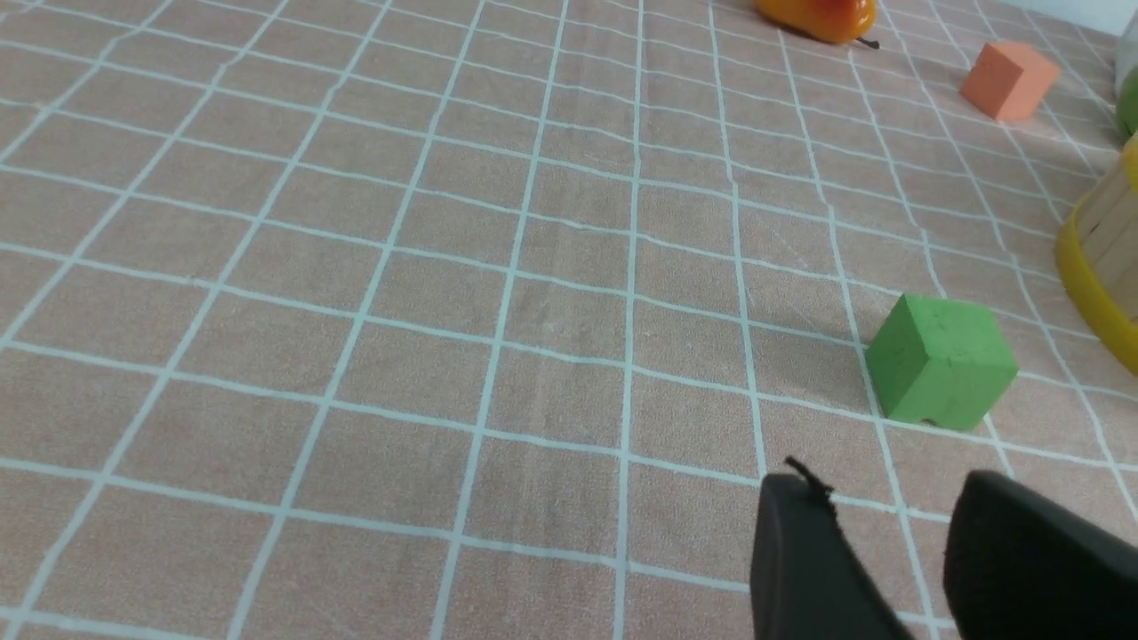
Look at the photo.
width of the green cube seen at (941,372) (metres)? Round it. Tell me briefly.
The true width of the green cube seen at (941,372) is 0.05 m.
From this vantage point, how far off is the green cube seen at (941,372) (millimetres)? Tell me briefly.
The distance between the lens and the green cube seen at (941,372) is 259 mm.
